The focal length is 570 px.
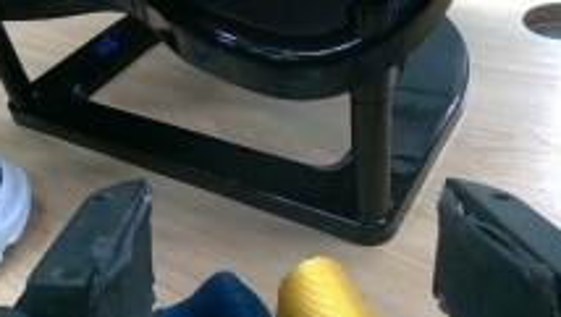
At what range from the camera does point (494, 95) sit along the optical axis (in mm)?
339

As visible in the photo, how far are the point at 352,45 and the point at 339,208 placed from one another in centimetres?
9.2

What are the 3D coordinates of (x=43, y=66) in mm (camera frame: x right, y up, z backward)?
(-181, 70, -427)

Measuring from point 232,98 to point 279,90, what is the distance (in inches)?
6.29

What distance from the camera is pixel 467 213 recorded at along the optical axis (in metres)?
0.10

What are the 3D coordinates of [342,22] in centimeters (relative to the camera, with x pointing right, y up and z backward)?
(2.1, 4.8, -20.6)

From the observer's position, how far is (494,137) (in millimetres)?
312

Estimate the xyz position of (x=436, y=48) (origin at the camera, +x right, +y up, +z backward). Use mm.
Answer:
(95, 67, -358)

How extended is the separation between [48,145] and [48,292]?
1.015ft

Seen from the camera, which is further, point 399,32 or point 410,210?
point 410,210

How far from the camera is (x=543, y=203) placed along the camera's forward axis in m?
0.27

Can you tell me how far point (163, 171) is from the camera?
315 millimetres

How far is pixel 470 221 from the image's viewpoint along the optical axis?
92 mm

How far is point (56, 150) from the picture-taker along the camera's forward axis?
346 millimetres

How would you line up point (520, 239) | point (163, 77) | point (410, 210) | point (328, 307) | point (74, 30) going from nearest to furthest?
point (520, 239)
point (328, 307)
point (410, 210)
point (163, 77)
point (74, 30)

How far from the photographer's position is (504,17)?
40.2 cm

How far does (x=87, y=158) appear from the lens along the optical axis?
33.6 cm

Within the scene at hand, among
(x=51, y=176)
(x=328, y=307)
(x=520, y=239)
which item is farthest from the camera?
(x=51, y=176)

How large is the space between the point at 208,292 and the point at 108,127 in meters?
0.23

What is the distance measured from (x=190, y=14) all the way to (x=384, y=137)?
91mm

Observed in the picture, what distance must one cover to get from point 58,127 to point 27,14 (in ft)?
0.29

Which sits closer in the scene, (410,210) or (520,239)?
(520,239)

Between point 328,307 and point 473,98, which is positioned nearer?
point 328,307
